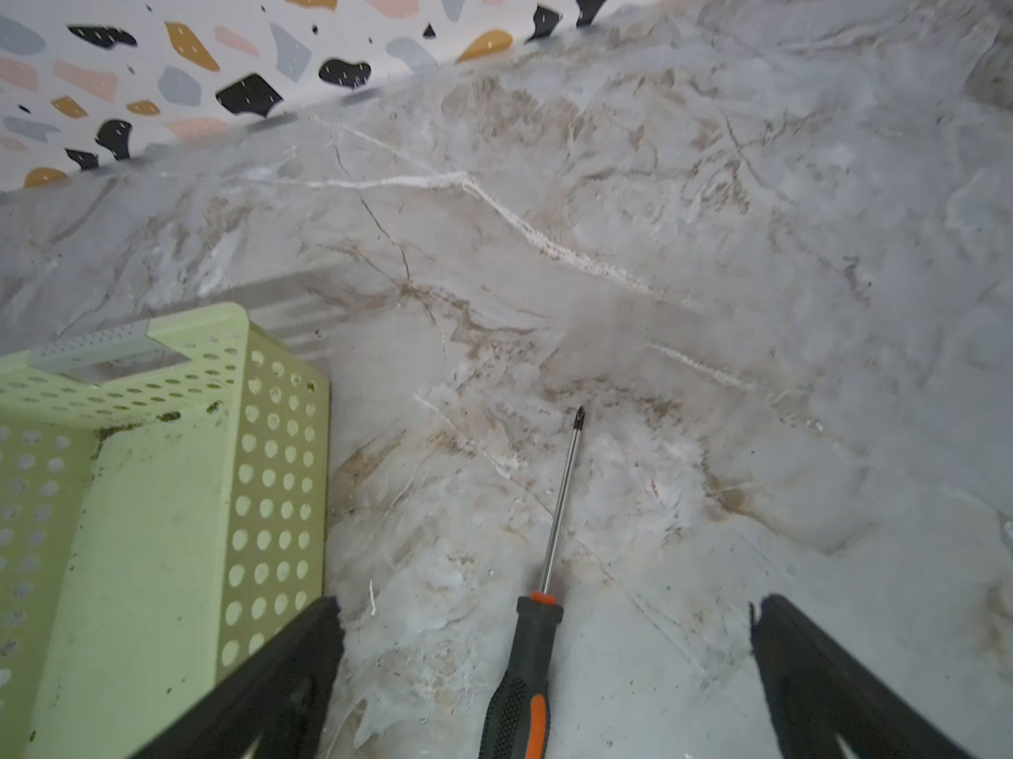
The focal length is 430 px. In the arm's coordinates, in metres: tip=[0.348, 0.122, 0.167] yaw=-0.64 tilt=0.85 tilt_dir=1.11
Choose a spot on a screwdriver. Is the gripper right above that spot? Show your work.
Screwdriver: at (529, 656)
Where the gripper would land: (601, 577)
Error right in the image ≈ -0.035 m
Error up in the image ≈ -0.033 m
Image right, in the arm's axes = (cos(yaw), sin(yaw)) = (cos(-0.64), sin(-0.64)) = (0.802, -0.597)
Image up, in the arm's axes = (-sin(yaw), cos(yaw)) = (0.597, 0.802)
Move = error right * image right + error up * image up = -0.035 * (0.802, -0.597) + (-0.033) * (0.597, 0.802) = (-0.048, -0.006) m
Target = tip + move = (0.348, 0.122) + (-0.048, -0.006) = (0.300, 0.116) m
Distance to move = sqrt((-0.048)^2 + (-0.006)^2) = 0.048 m
Lined up (within 0.02 m)? 0.048 >= 0.02, so no
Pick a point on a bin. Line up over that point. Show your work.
Bin: at (266, 460)
Where the gripper would land: (601, 577)
Error right in the image ≈ -0.169 m
Error up in the image ≈ 0.054 m
Image right, in the arm's axes = (cos(yaw), sin(yaw)) = (cos(-0.64), sin(-0.64)) = (0.802, -0.597)
Image up, in the arm's axes = (-sin(yaw), cos(yaw)) = (0.597, 0.802)
Move = error right * image right + error up * image up = -0.169 * (0.802, -0.597) + 0.054 * (0.597, 0.802) = (-0.103, 0.144) m
Target = tip + move = (0.348, 0.122) + (-0.103, 0.144) = (0.245, 0.266) m
Distance to move = sqrt((-0.103)^2 + 0.144^2) = 0.177 m
Lined up already (within 0.02 m)? 0.177 >= 0.02, so no
